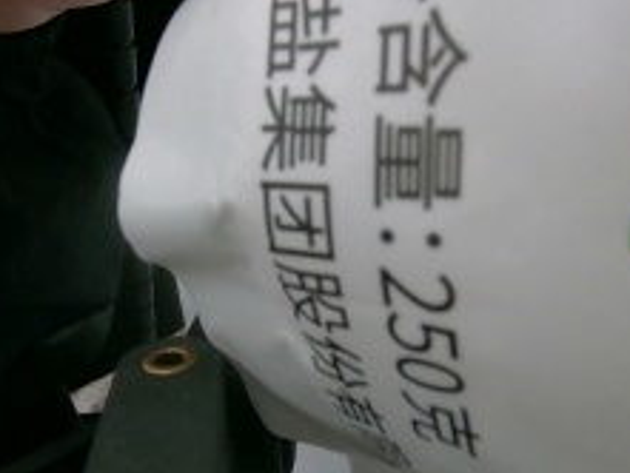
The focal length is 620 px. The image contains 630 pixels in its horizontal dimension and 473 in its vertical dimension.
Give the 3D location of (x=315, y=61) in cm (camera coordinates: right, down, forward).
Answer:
(0.0, -1.8, 6.2)

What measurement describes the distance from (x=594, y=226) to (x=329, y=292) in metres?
0.029

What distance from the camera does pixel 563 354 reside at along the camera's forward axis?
0.054 meters

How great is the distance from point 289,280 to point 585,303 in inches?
1.28

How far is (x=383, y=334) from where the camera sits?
0.065 meters

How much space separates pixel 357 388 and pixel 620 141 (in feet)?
0.132

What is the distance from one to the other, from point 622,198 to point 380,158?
0.072ft

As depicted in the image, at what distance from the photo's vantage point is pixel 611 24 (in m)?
0.046

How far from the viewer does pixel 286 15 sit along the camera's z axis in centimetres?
6.4

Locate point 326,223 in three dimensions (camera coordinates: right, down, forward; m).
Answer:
(0.001, -0.001, 0.064)

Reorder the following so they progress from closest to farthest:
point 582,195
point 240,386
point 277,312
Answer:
point 582,195 < point 277,312 < point 240,386

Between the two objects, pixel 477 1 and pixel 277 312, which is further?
pixel 277 312

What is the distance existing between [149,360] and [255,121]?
0.044m

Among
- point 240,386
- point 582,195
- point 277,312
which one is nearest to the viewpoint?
point 582,195

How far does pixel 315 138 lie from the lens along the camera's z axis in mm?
63

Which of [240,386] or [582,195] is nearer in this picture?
[582,195]

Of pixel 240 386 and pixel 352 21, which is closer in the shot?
pixel 352 21

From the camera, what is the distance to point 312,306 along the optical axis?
70mm

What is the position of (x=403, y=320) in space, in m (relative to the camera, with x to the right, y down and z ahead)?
(0.009, 0.009, 0.063)

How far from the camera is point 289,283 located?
0.071 m

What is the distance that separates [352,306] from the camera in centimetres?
6.6

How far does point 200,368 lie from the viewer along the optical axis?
0.299 ft
